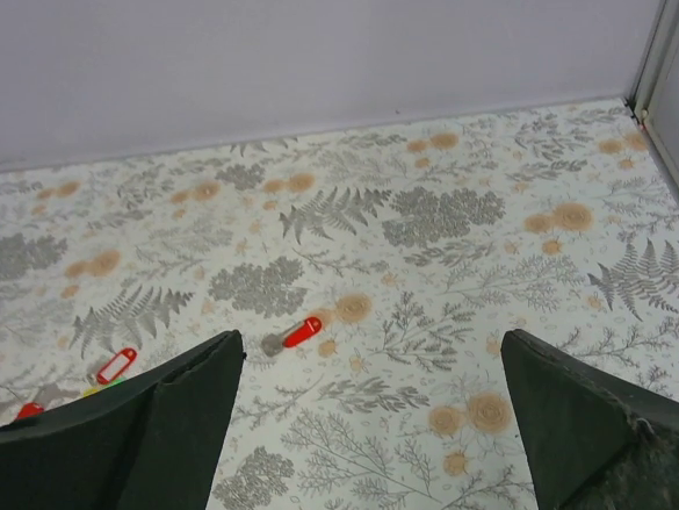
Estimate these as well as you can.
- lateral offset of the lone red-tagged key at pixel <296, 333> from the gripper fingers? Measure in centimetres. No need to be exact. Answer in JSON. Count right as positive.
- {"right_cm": -9}
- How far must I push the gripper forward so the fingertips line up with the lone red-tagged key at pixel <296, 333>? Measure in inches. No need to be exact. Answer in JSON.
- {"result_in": 8}
